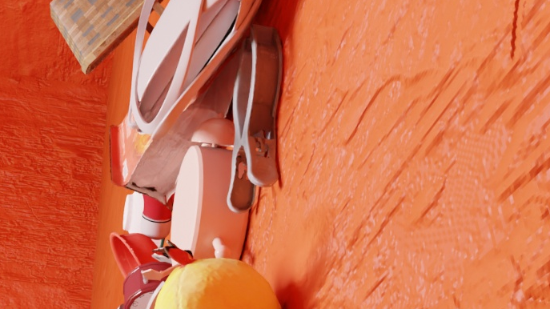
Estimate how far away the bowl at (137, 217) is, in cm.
120.9
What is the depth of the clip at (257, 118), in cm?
61.9
